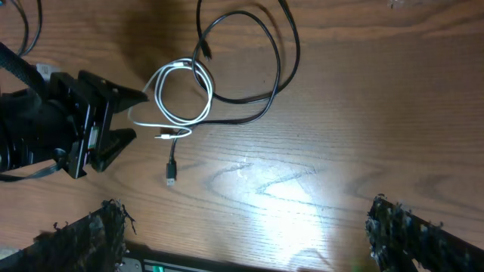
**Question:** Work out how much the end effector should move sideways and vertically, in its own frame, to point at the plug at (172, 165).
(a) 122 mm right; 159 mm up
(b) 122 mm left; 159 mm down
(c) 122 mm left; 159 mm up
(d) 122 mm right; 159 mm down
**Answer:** (b)

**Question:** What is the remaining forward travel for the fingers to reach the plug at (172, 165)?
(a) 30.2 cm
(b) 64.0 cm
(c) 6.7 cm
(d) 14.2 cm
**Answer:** (a)

